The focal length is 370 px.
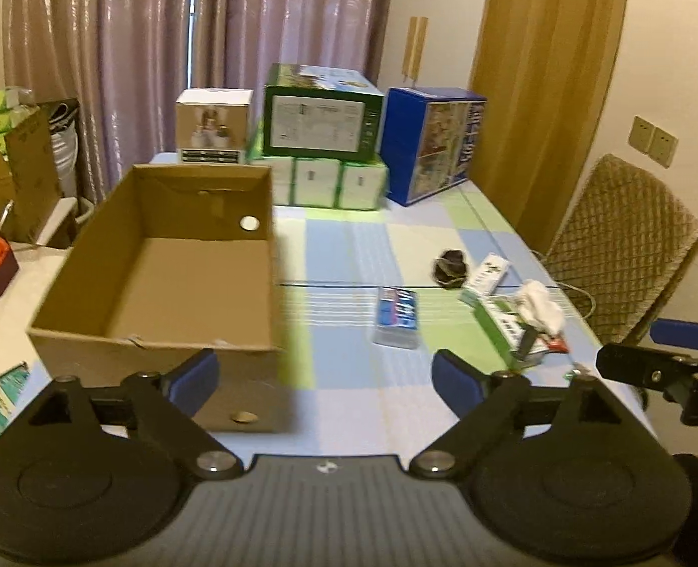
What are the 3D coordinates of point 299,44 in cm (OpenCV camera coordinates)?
(-19.3, -98.6, 131.6)

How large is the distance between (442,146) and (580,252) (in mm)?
599

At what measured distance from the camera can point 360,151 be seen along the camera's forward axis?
25.10 inches

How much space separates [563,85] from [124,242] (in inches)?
43.84

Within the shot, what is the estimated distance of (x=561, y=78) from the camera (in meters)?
0.809

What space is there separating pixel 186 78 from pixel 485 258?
1415mm

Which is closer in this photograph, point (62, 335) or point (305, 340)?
point (62, 335)

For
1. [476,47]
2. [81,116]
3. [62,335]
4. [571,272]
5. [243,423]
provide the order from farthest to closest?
[81,116], [571,272], [476,47], [243,423], [62,335]

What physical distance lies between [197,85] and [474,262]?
1359 millimetres

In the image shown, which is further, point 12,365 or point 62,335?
point 12,365

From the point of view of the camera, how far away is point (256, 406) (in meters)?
0.305

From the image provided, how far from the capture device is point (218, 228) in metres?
0.550

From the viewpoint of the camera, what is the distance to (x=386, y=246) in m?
0.629

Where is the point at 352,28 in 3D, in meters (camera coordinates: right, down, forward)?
(0.031, -1.083, 1.335)

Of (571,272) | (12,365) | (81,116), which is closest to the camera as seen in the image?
(12,365)

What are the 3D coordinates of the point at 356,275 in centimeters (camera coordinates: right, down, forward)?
(1.1, -1.2, 55.9)

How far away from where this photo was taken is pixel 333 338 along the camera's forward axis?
45.7cm

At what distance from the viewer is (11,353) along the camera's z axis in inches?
22.58

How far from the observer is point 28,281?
74.2 cm

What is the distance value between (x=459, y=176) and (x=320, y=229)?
0.428 metres

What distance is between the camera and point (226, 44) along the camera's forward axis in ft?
4.173

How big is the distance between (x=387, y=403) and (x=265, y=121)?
47.5 centimetres
